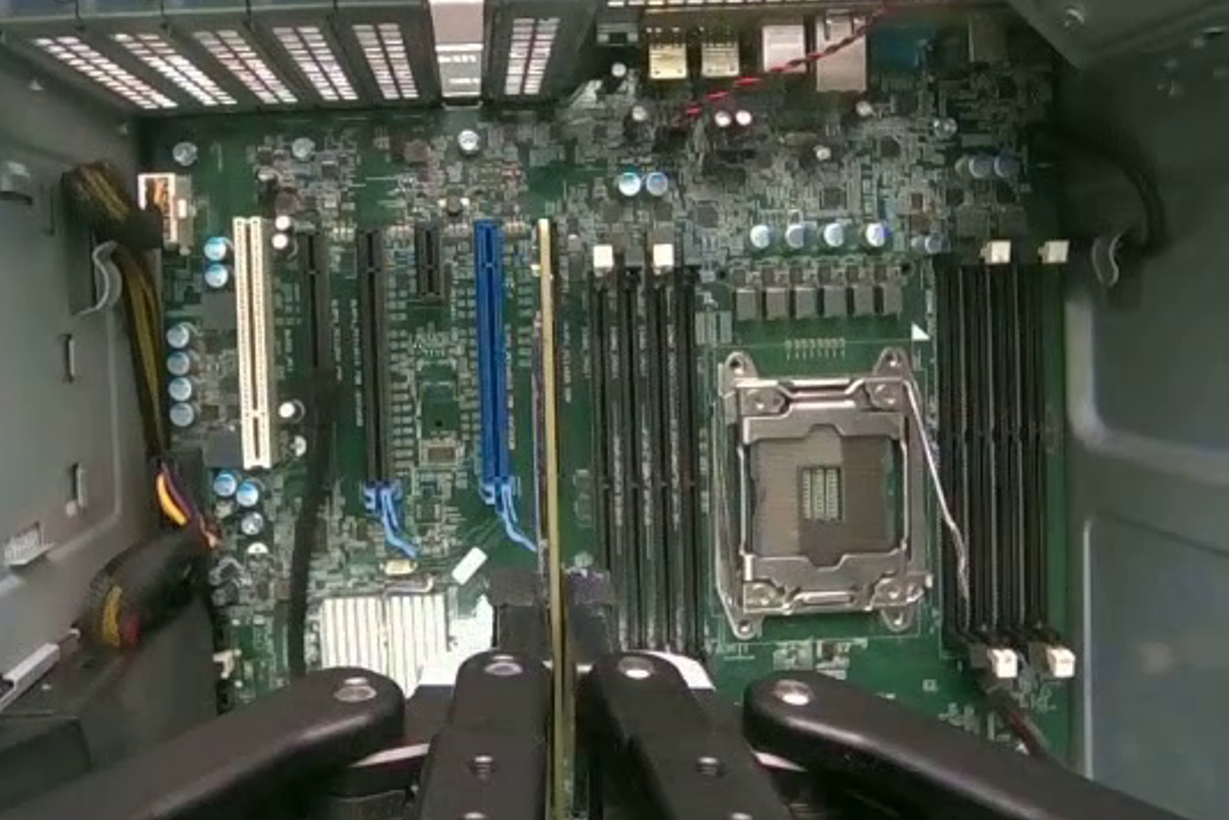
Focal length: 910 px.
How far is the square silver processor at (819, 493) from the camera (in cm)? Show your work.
Physical size ≈ 8.4 cm
Edges: (814, 379), (825, 612)
Size in pixels = sqrt((825 - 814)^2 + (612 - 379)^2) = 233 px
Distance from the camera = focal length * physical size / size in pixels = 910 * 8.4 / 233 = 32.8 cm
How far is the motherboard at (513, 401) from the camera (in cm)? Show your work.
Physical size ≈ 31.9 cm
Edges: (170, 410), (1058, 387)
Size in pixels = sqrt((1058 - 170)^2 + (410 - 387)^2) = 888 px
Distance from the camera = focal length * physical size / size in pixels = 910 * 31.9 / 888 = 32.7 cm
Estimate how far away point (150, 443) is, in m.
0.319
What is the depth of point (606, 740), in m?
0.100
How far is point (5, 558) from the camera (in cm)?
22.5
